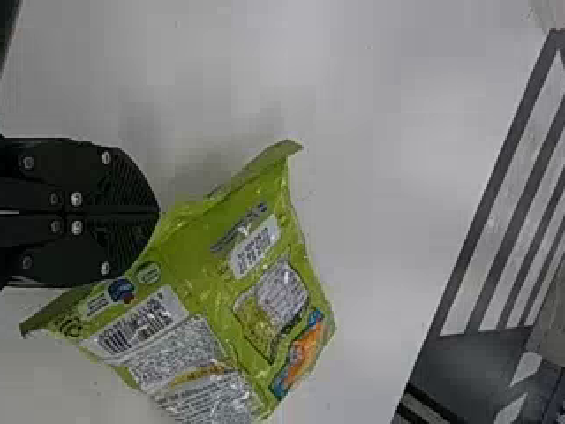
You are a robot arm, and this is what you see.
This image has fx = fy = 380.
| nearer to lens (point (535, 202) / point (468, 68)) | Point (468, 68) |
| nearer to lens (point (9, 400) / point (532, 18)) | Point (9, 400) |
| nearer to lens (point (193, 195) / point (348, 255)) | Point (193, 195) |
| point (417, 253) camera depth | 495 millimeters |
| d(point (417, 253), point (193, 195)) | 341 millimeters |
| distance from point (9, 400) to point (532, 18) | 684 millimeters |
